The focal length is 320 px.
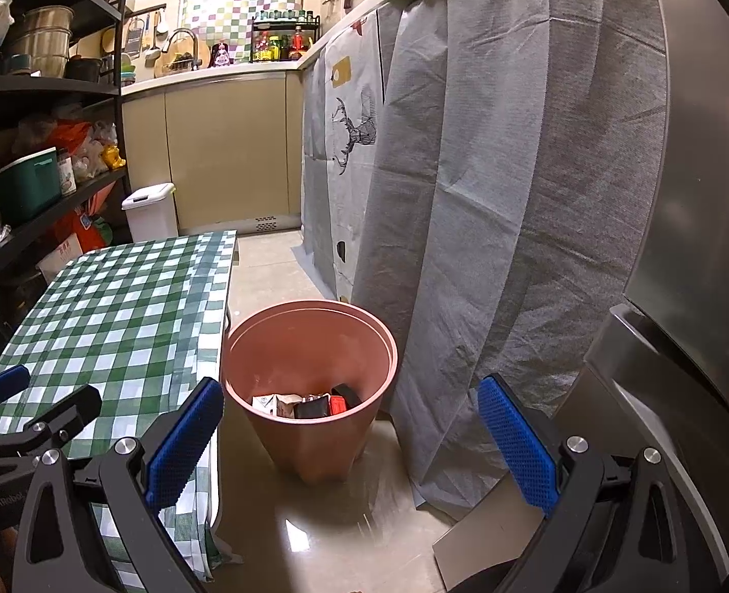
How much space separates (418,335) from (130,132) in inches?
55.25

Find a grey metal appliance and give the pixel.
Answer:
(682, 316)

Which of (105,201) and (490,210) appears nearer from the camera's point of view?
(490,210)

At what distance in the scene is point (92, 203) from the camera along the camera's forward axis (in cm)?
75.1

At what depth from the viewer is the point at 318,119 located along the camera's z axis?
31.30 inches

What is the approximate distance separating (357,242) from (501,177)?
47.1 cm

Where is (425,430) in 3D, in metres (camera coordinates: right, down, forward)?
(0.097, 0.210, 0.457)

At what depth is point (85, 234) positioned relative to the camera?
2.435 ft

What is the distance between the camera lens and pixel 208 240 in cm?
64.3

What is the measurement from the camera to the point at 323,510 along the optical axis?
0.468m

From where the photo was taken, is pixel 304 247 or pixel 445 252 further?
pixel 304 247

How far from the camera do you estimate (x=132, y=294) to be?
17.77 inches

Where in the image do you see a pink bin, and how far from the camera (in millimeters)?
(310, 362), 566 millimeters

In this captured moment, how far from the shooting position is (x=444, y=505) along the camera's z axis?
0.426m

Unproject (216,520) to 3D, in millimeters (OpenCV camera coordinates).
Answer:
(-120, 187, 189)

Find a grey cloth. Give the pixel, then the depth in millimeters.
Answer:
(493, 214), 277 millimeters

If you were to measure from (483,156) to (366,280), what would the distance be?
0.950ft

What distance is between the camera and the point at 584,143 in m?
0.173

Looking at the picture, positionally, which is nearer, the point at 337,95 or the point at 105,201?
the point at 337,95

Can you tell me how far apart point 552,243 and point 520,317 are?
75mm
